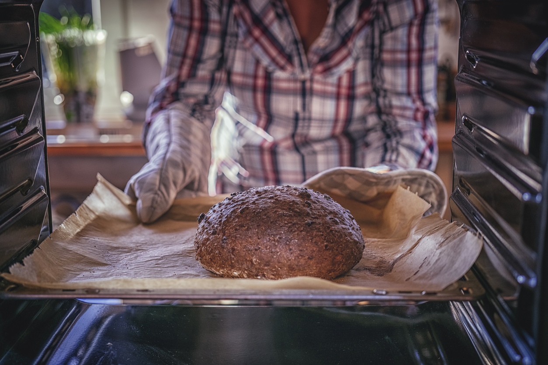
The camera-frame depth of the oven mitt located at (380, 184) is 80.5 cm.
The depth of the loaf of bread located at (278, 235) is 70.9 cm.
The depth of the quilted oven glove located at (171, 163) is 86.5 cm.
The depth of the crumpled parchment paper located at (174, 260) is 73.5 cm.
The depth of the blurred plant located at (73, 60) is 176.1 cm.
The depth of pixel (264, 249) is 70.9 cm.
